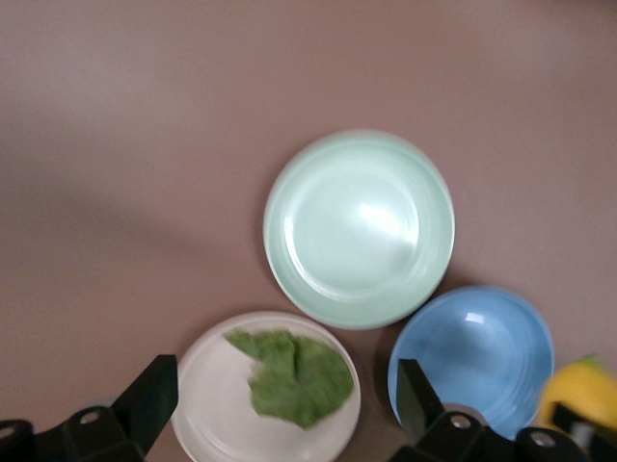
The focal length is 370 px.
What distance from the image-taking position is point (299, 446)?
0.419m

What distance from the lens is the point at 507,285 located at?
432mm

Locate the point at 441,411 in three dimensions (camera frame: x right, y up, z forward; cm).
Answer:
(4.0, -5.4, 11.4)

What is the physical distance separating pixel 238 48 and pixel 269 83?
0.145 feet

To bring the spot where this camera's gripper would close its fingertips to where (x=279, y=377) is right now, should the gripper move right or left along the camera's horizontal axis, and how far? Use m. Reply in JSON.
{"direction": "left", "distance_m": 0.024}

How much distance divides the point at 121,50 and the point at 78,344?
0.297 metres

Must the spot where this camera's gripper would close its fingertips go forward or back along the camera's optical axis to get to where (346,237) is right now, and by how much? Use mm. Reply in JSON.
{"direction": "forward", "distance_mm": 230}

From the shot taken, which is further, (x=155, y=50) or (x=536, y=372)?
(x=536, y=372)

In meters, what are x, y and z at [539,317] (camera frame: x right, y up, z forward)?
(0.245, -0.088, 0.399)

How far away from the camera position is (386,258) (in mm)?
401

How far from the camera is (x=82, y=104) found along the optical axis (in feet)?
1.168

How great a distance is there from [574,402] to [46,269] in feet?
1.550

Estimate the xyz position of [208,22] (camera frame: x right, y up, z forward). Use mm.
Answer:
(-100, 207, 361)

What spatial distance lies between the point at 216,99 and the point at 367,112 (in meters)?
0.155

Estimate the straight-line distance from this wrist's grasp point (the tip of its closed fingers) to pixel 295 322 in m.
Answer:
0.230

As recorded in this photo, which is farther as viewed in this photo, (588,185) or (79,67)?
(588,185)

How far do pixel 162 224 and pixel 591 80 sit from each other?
1.619ft

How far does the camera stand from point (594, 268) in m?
0.442

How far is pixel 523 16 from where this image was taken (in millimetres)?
397

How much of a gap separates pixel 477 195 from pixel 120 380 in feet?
1.429

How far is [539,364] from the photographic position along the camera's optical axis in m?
0.415

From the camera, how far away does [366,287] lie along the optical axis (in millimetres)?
402

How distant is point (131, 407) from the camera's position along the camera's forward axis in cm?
11.4

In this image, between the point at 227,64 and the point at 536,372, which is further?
the point at 536,372

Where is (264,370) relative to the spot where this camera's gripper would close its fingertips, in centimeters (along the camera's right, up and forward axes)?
(-3.9, -8.1, 23.1)
